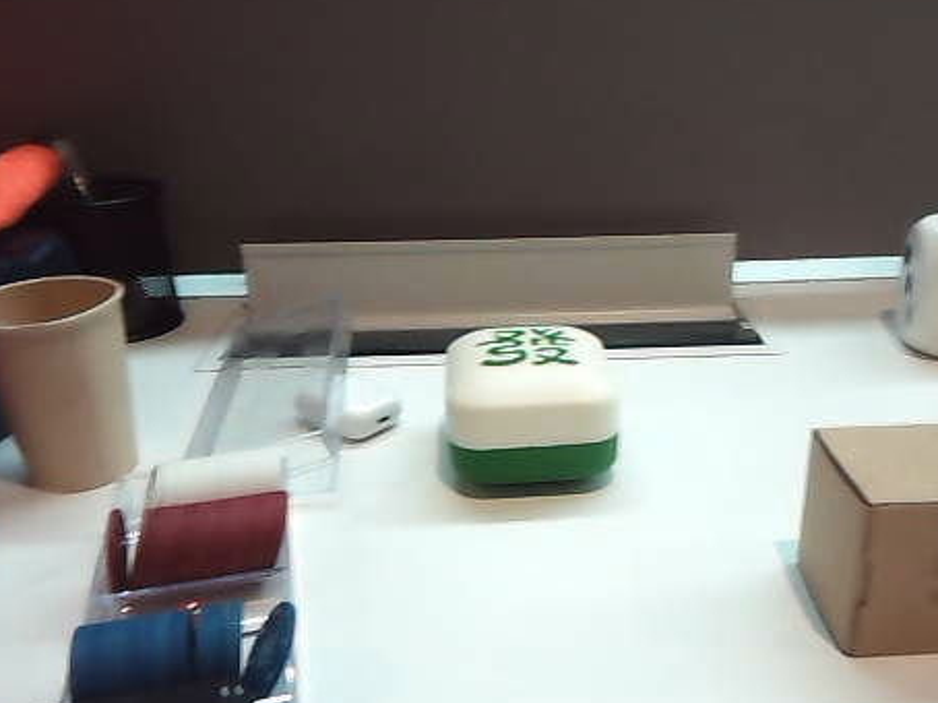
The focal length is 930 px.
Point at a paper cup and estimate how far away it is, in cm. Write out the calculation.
Pixel: (48, 338)
Edges: (37, 280), (54, 490)
Apparent span = sqrt((54 - 37)^2 + (490 - 280)^2) = 211 px
Actual span: about 10.7 cm
Distance from the camera = focal length * actual span / apparent span = 930 * 10.7 / 211 = 47.2 cm
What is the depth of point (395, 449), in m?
0.513
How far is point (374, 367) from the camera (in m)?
0.620
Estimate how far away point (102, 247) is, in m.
0.633
